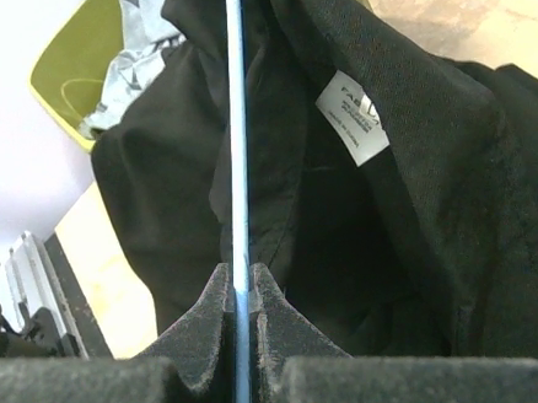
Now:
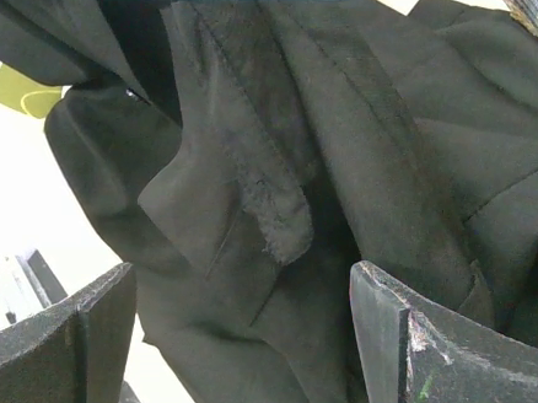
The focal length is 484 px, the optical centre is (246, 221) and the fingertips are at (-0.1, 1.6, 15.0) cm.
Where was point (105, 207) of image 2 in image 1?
[140, 244]
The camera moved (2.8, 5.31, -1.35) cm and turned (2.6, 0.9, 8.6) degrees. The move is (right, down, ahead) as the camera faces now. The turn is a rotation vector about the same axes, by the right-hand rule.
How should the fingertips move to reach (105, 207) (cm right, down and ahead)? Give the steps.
Match in image 1: (140, 244)
Lens distortion: small
Corrected for the turn = (140, 244) rotated by (-2.6, -0.9, -8.6) degrees = (138, 282)
Disparity in y = 282 - 207 = 75 px
Pixels from centre = 282 - 221 = 61 px
Depth = (focal length * move down - pixels from centre * move ahead) / disparity = (484 * 5.31 - 61 * (-1.35)) / 75 = (2570.04 - (-82.35)) / 75 = 2652.39 / 75 = 35.4 cm
Right of the camera = (x - centre x) * depth / focal length = (105 - 246) * 35.4 / 484 = -10.3 cm
Down from the camera = (y - centre y) * depth / focal length = (207 - 221) * 35.4 / 484 = -1.0 cm
From the fingertips = (right, down, depth) - fingertips = (-10.3, -1.0, 35.4) - (-0.1, 1.6, 15.0) = (-10.2, -2.6, 20.4) cm
Between the fingers? no
